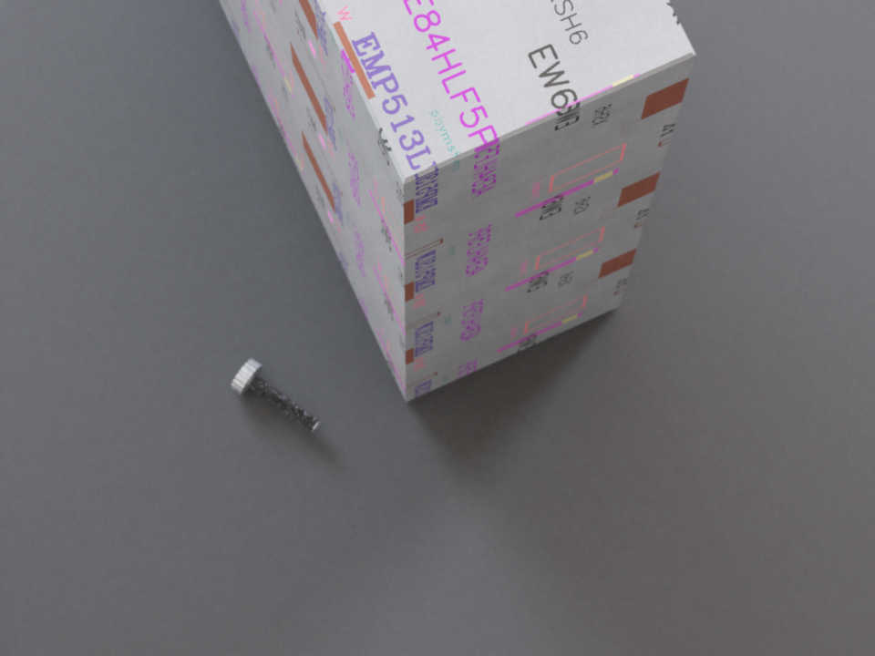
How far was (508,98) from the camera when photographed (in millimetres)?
578

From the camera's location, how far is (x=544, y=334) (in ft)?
2.58

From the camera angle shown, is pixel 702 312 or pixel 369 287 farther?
pixel 702 312

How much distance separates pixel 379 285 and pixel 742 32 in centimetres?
15.5

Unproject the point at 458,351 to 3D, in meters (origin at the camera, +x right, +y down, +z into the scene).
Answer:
(0.005, 0.006, 0.757)

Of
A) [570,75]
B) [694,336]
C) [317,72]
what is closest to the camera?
[570,75]

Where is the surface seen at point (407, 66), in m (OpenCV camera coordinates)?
(-0.006, -0.051, 0.579)

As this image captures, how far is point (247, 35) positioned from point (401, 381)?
9.9 cm

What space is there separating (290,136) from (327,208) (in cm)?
2.7

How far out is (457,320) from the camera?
719 millimetres

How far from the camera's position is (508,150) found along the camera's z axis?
58.6cm

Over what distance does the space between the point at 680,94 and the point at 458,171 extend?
52 mm

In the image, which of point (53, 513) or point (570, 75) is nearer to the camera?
point (570, 75)

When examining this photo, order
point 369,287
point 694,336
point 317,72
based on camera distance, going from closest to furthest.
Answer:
point 317,72 < point 369,287 < point 694,336

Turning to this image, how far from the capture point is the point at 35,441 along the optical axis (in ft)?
2.59

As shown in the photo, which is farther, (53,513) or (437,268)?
(53,513)

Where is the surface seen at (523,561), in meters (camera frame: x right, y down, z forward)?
(0.023, 0.062, 0.783)

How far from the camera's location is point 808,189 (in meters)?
0.81

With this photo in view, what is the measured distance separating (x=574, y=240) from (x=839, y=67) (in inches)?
6.00

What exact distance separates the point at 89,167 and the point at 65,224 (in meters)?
0.02

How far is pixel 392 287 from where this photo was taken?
0.69 meters

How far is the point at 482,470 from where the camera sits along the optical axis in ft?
2.58

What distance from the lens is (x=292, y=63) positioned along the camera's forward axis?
68.8 cm
